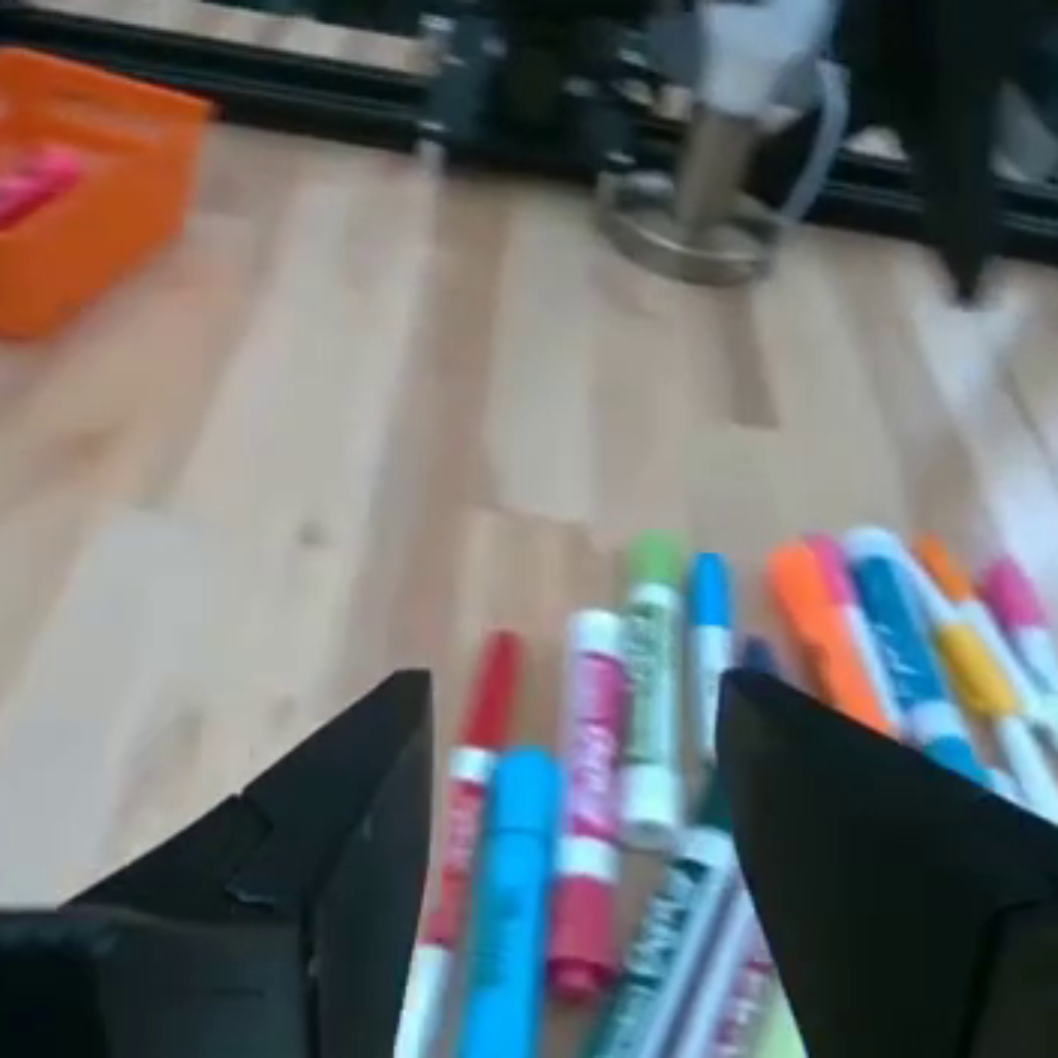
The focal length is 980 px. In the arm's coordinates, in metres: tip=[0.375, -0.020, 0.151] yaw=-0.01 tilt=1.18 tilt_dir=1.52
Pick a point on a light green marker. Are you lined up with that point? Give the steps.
Light green marker: at (653, 782)
Going straight down, the gripper lands: below the picture
Gap right in the picture ≈ 0.048 m
Gap up in the picture ≈ 0.092 m
Picture right, in the arm's axes = (cos(yaw), sin(yaw)) = (cos(-0.01), sin(-0.01)) = (1.000, -0.010)
Picture up, in the arm's axes = (-sin(yaw), cos(yaw)) = (0.010, 1.000)
Move = gap right × picture right + gap up × picture up = 0.048 × (1.000, -0.010) + 0.092 × (0.010, 1.000) = (0.049, 0.092) m
Goal = tip + move = (0.375, -0.020) + (0.049, 0.092) = (0.424, 0.072) m
Length of the move = √(0.049² + 0.092²) = 0.104 m
Lined up (within 0.02 m)? 0.104 ≥ 0.02, so no
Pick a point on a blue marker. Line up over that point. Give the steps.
Blue marker: at (527, 782)
Going straight down, the gripper lands: below the picture
Gap right in the picture ≈ 0.012 m
Gap up in the picture ≈ 0.089 m
Picture right, in the arm's axes = (cos(yaw), sin(yaw)) = (cos(-0.01), sin(-0.01)) = (1.000, -0.010)
Picture up, in the arm's axes = (-sin(yaw), cos(yaw)) = (0.010, 1.000)
Move = gap right × picture right + gap up × picture up = 0.012 × (1.000, -0.010) + 0.089 × (0.010, 1.000) = (0.013, 0.089) m
Goal = tip + move = (0.375, -0.020) + (0.013, 0.089) = (0.388, 0.069) m
Length of the move = √(0.013² + 0.089²) = 0.090 m
Already lined up (within 0.02 m)? 0.090 ≥ 0.02, so no
